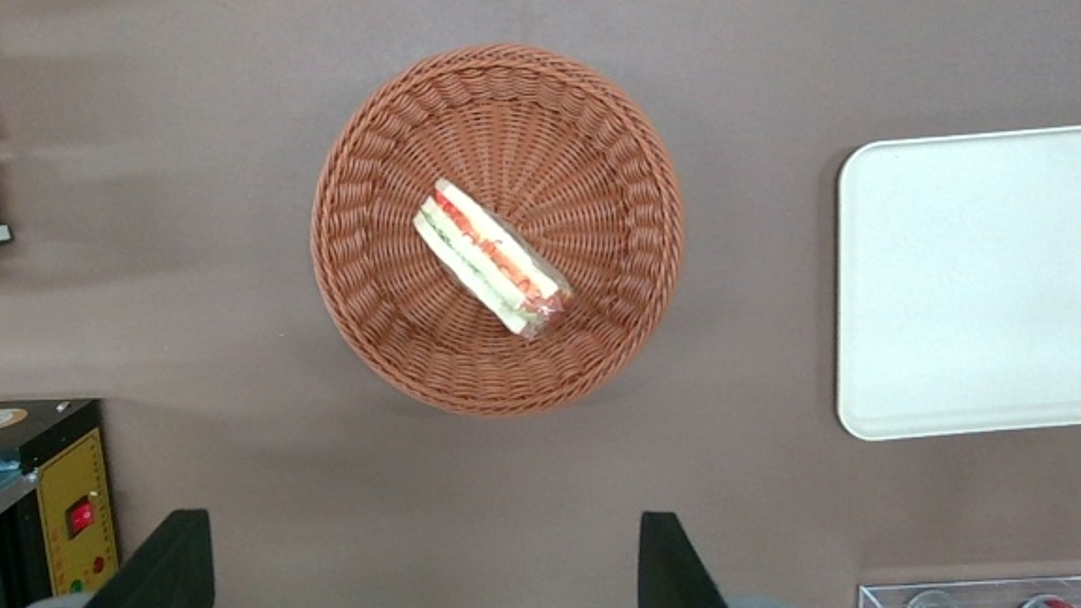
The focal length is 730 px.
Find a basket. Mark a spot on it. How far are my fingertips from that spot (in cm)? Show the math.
Where the fingertips would meet: pixel (431, 522), depth ≈ 16.3 cm
Basket: pixel (372, 271), depth ≈ 62.1 cm
Forward = object depth - fingertip depth = 62.1 - 16.3 = 45.8 cm
Right of the fingertips ≈ -8.4 cm
Down from the fingertips ≈ -6.8 cm
Distance = √(forward² + right² + down²) = √(45.8² + (-8.4)² + (-6.8)²) = 47.1 cm
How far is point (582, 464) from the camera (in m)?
0.665
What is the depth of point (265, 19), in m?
0.598
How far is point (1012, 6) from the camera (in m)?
0.597
